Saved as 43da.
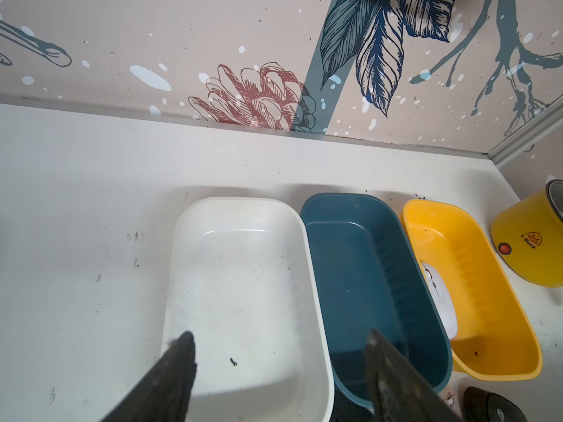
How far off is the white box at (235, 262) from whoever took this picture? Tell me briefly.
Roughly 33.6 cm.
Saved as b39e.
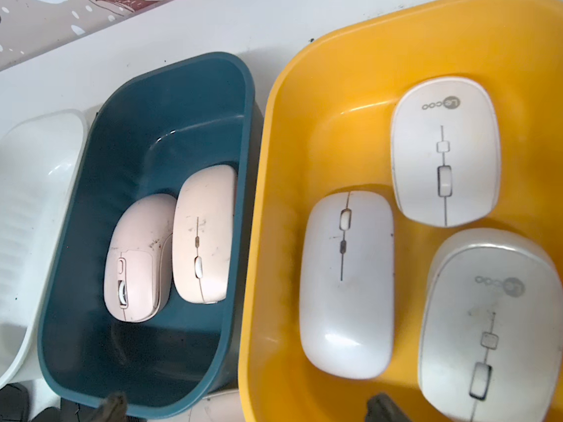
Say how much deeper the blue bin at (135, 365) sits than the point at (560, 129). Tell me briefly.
It's 6.5 cm farther away.
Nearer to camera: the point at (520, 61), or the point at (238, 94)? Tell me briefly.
Should be the point at (520, 61).
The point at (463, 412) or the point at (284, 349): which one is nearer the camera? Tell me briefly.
the point at (463, 412)
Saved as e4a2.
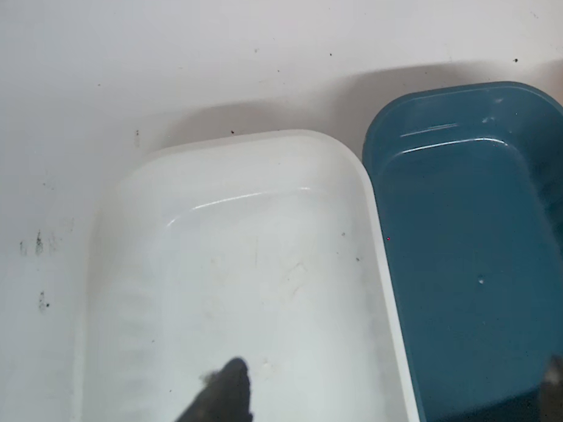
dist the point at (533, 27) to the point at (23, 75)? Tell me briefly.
Estimated: 45.9 cm.
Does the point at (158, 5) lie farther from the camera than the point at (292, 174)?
Yep
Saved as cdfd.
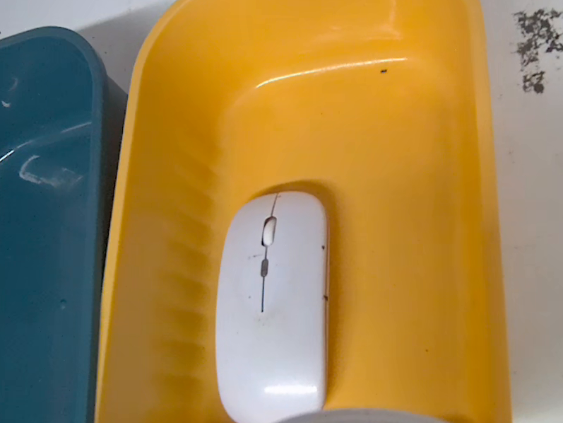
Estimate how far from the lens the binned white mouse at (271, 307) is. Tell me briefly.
The depth is 22.2 cm.
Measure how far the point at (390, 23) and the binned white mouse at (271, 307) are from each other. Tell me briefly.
I'd say 14.7 cm.
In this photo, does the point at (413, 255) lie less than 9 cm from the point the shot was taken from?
Nope
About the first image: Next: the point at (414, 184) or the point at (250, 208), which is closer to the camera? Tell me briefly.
The point at (250, 208) is closer to the camera.
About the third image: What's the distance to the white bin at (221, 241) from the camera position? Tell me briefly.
32.0 cm, roughly.
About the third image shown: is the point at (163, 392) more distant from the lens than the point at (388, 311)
Yep
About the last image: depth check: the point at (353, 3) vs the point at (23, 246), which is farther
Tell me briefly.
The point at (23, 246) is further.
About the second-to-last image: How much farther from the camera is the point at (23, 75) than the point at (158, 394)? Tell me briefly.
The point at (23, 75) is farther by 8.0 cm.
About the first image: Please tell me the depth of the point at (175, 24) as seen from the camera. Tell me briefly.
I'd estimate 35.7 cm.
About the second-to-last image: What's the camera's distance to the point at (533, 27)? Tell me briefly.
Looks like 35.6 cm.
